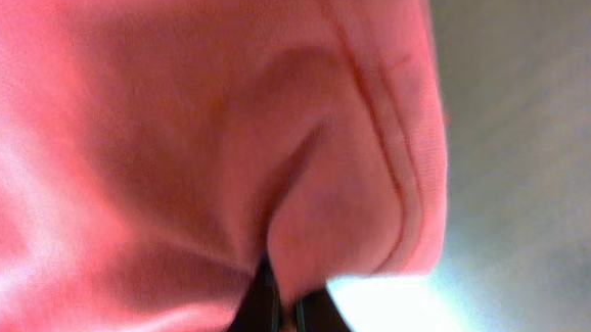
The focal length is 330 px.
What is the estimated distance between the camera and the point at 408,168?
0.299ft

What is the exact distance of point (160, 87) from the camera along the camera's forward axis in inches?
3.24

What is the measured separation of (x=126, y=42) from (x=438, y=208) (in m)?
0.09

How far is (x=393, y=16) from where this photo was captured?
0.08m

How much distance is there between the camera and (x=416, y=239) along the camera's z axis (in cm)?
9.7

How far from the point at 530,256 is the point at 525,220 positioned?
1.3cm

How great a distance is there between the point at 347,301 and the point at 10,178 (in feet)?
0.34

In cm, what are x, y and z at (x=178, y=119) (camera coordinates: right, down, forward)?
(-3.1, -1.2, 8.5)

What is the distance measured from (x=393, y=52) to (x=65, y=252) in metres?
0.11

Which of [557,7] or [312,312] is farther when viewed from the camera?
[557,7]

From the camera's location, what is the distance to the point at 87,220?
9.2 centimetres

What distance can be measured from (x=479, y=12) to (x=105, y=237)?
0.12 m

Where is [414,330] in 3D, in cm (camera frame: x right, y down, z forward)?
(3.9, 5.4, 11.0)

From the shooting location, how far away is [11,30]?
0.08 meters

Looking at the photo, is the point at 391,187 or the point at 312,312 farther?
the point at 391,187

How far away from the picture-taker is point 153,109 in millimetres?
84

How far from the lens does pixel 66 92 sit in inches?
3.22

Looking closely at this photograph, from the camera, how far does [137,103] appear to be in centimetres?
8.3

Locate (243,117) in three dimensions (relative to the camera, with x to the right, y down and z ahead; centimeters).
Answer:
(-1.3, -1.2, 8.6)
